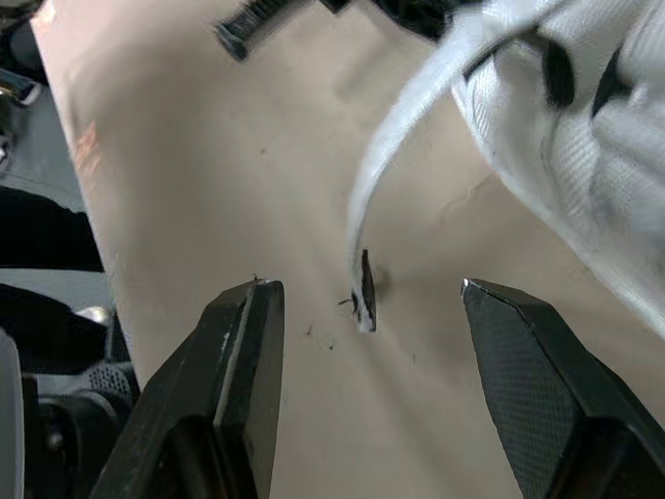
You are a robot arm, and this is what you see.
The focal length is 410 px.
Question: The point at x=441, y=188 and the point at x=272, y=139: which one is nearer to the camera?
Answer: the point at x=441, y=188

Question: Give the depth of the point at x=150, y=274 relative to the camera.
Answer: 18.7 centimeters

Question: Compute the depth of the table at x=207, y=167 in camera coordinates.
Answer: 19.5 centimeters

Question: The point at x=521, y=169 is how far from the camera?
Answer: 13.0 centimeters

Question: Could you work out the distance between the point at x=150, y=274 and the table at x=207, y=167?
Answer: 5.7 centimeters

